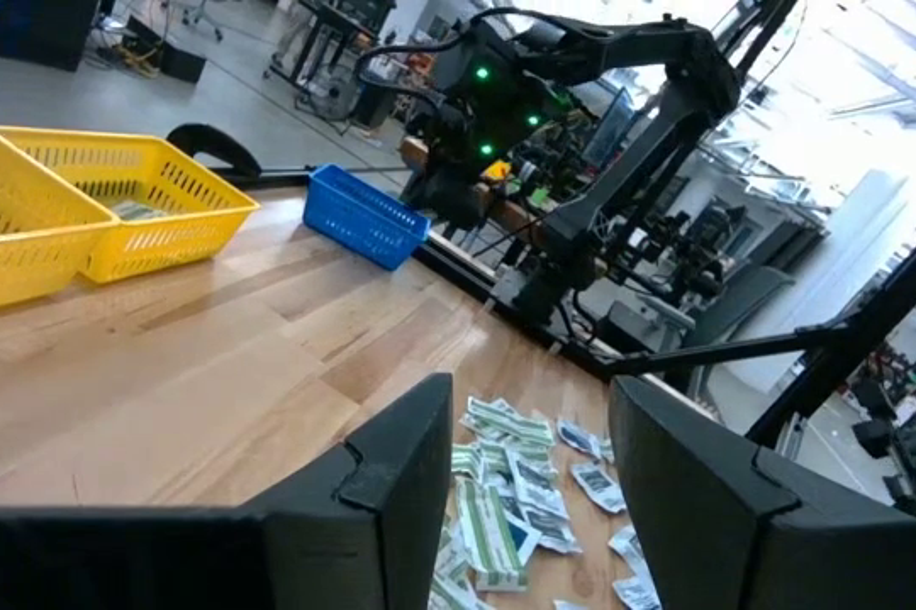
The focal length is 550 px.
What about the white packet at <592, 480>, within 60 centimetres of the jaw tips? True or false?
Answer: True.
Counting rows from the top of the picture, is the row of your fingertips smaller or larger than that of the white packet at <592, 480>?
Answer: Smaller.
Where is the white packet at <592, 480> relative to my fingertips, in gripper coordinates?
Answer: 8.9 centimetres right, then 26.0 centimetres down, then 32.0 centimetres forward.
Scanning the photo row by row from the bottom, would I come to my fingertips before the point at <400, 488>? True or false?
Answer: False.
